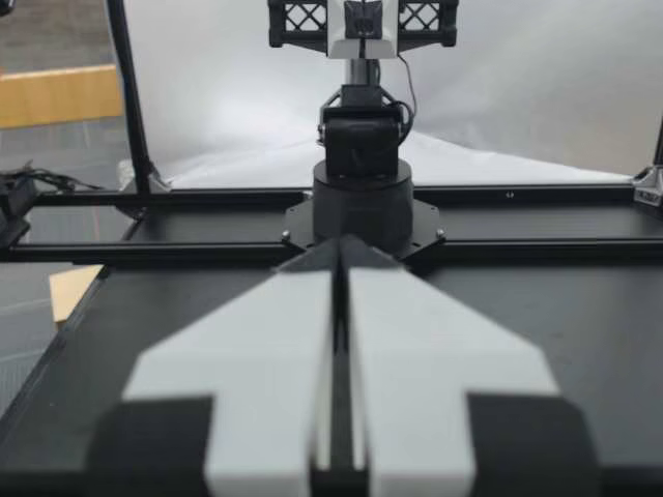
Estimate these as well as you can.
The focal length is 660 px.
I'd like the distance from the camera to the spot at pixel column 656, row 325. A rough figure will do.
Approx. 24 in
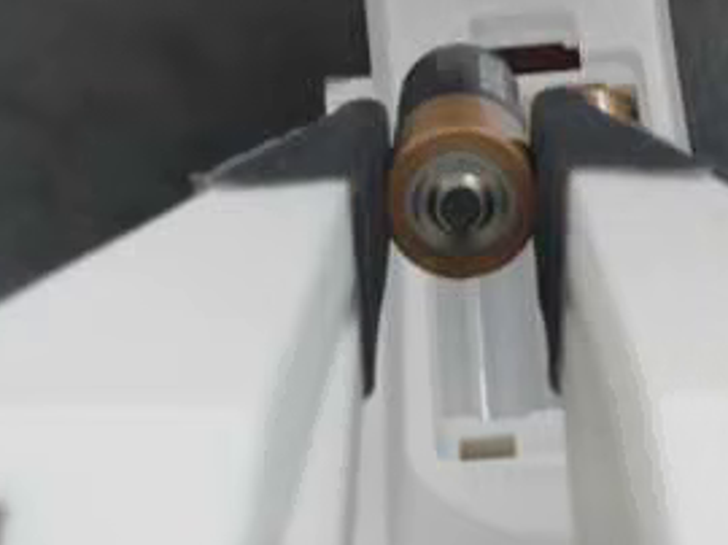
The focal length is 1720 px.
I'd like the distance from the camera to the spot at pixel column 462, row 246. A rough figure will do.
Approx. 5 in
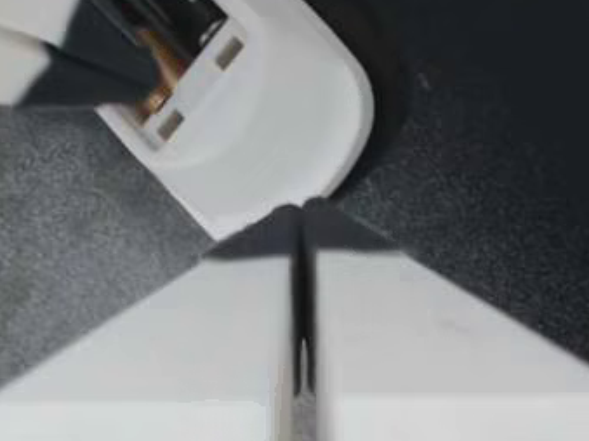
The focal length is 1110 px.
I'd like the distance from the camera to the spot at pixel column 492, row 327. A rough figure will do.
Approx. 3 in
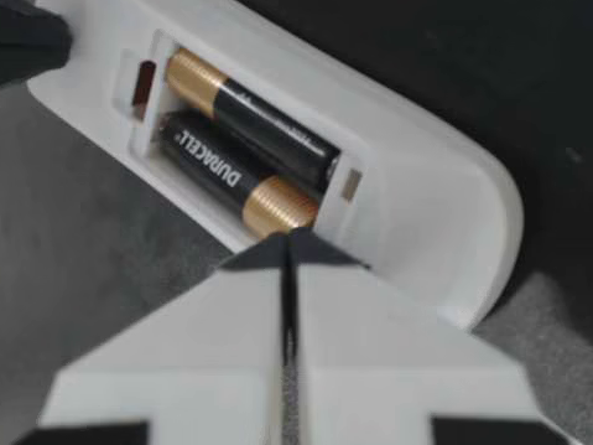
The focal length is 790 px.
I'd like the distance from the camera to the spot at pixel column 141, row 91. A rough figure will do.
Approx. 8 in
